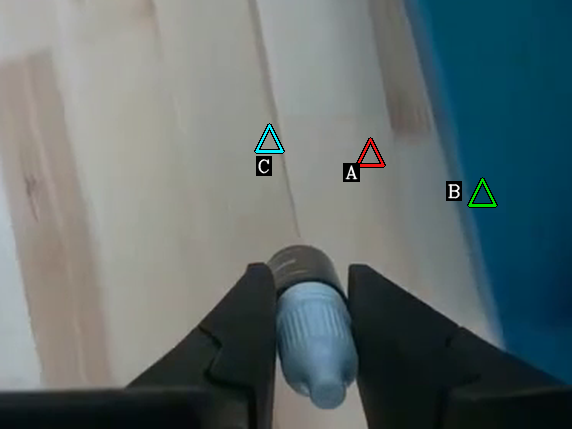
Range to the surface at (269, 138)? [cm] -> 20.4 cm
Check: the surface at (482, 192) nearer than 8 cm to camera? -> no
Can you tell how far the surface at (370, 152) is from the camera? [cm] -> 19.8 cm
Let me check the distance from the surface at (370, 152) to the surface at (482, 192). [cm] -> 4.5 cm
